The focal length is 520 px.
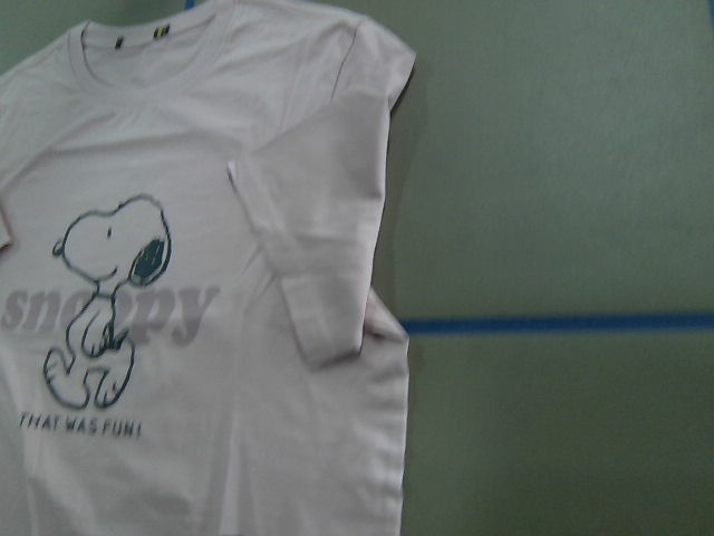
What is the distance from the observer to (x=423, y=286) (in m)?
0.33

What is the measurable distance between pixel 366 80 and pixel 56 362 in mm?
323

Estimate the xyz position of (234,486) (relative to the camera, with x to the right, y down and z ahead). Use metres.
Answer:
(-0.079, 0.141, 0.330)

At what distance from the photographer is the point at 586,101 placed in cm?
32.6

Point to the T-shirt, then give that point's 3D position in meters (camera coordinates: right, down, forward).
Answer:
(224,280), at (-0.097, 0.011, 0.375)

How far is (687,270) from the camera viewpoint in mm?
282

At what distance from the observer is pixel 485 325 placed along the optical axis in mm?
308

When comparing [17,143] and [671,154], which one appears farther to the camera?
[17,143]

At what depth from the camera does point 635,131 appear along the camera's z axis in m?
0.31

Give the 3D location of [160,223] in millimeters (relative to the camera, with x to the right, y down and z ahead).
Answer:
(-157, -34, 409)

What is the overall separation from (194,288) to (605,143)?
29.4cm

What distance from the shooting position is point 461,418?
0.30 m

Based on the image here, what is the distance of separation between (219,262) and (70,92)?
10.10 inches

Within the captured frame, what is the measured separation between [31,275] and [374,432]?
329 mm

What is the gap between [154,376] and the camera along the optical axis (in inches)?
14.62

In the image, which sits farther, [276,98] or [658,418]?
[276,98]

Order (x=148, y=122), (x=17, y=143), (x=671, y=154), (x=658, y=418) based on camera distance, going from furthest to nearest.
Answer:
(x=17, y=143) > (x=148, y=122) > (x=671, y=154) > (x=658, y=418)

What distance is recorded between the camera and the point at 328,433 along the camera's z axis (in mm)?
320
